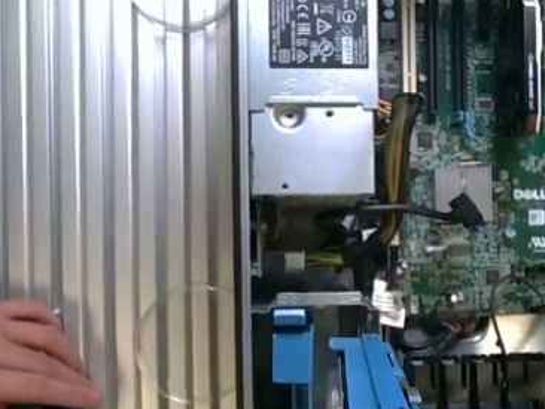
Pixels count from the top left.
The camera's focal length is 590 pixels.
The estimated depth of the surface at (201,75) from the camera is 18.8 in.
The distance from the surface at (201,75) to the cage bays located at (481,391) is 12.4 in.
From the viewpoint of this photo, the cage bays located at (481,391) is 14.1 in away.
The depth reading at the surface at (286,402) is 13.2 in.
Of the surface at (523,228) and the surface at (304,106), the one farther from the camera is the surface at (523,228).
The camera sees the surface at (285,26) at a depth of 11.9 in.
